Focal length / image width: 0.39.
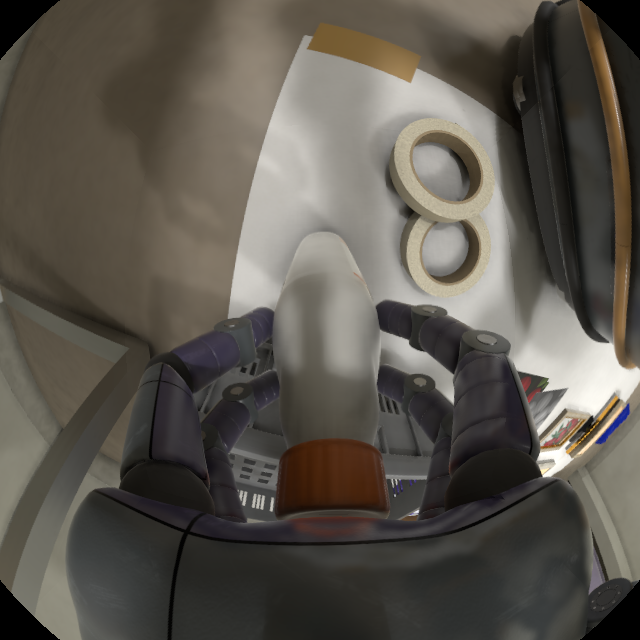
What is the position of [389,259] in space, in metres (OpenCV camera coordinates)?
(0.080, -0.070, 0.275)

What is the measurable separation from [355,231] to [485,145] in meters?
0.204

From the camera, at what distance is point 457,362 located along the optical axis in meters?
0.088

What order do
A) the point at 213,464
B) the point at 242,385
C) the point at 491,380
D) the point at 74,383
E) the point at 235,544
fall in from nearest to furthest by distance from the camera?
1. the point at 235,544
2. the point at 491,380
3. the point at 213,464
4. the point at 242,385
5. the point at 74,383

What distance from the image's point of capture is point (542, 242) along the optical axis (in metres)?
0.250

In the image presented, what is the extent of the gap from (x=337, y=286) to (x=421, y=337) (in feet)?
0.153

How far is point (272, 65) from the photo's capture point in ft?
0.538

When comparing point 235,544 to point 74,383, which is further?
point 74,383

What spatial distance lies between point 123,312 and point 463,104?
0.550 m

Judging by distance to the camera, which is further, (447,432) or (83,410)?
(83,410)

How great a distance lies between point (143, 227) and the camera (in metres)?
0.249

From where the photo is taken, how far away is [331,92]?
18.3cm

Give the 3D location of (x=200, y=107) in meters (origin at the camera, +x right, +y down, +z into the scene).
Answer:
(-0.134, -0.239, 0.184)

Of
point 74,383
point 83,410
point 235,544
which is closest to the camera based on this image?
point 235,544

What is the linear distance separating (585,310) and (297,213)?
15.36 inches

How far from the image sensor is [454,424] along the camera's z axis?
0.057 m

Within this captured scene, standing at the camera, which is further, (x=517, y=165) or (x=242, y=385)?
(x=517, y=165)

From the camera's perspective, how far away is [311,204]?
0.806ft

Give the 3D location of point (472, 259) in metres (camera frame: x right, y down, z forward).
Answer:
(0.184, -0.073, 0.255)

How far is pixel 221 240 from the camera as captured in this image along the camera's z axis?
0.866 feet

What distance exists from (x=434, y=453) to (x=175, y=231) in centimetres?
32.7

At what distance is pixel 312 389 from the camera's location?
9.1 cm

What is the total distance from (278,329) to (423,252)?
0.737 ft
